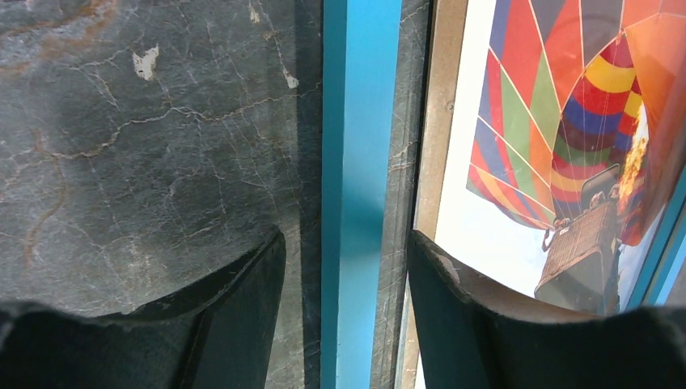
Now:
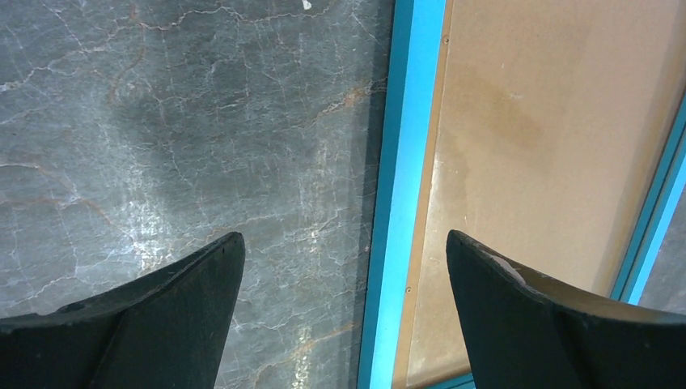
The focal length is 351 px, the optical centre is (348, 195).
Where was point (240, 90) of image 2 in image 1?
[214, 208]
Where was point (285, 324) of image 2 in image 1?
out of view
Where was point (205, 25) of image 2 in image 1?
[151, 137]
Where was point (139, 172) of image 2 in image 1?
hidden
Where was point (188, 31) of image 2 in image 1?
[127, 150]
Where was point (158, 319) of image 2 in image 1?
on the gripper
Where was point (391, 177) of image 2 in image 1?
hidden
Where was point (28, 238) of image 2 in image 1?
out of view
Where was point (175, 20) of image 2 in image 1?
[107, 139]
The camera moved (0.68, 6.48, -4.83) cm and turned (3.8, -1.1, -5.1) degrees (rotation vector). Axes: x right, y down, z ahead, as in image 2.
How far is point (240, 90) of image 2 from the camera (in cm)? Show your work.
Match in image 1: (214, 208)
Lens distortion: small
Corrected for the turn = (214, 208) rotated by (-3.8, 1.1, 5.1) degrees = (220, 220)
Disparity in y = 220 - 90 = 130 px
Pixels from centre = 220 - 195 = 25 px
Depth = (focal length · move down - pixels from centre · move ahead) / disparity = (351 · 6.48 - 25 · (-4.83)) / 130 = (2274.48 - (-120.75)) / 130 = 2395.23 / 130 = 18.4 cm
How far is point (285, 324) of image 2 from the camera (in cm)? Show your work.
Match in image 1: out of view, so can't triangulate
Depth ≈ 24.2 cm
